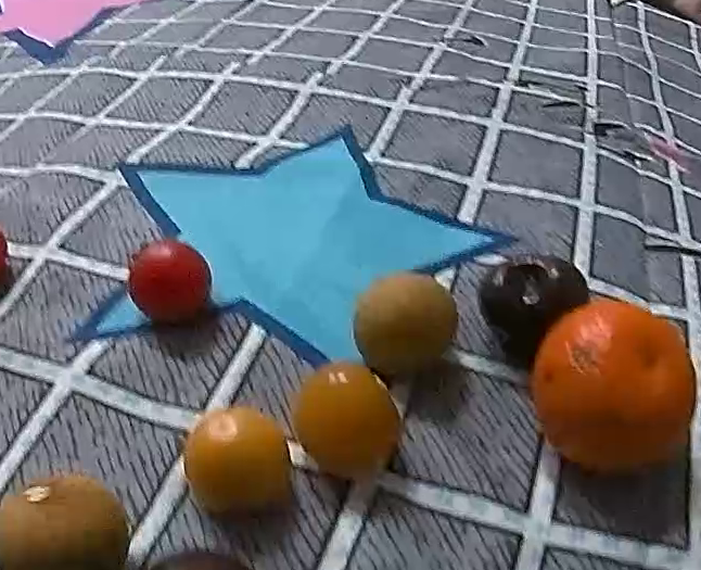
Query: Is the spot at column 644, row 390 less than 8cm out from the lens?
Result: No.
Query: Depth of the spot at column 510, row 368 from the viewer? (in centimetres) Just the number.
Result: 17
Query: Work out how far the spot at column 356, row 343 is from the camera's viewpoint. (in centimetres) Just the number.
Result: 16
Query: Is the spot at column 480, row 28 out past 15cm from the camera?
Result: Yes.
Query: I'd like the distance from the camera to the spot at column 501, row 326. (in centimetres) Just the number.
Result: 16
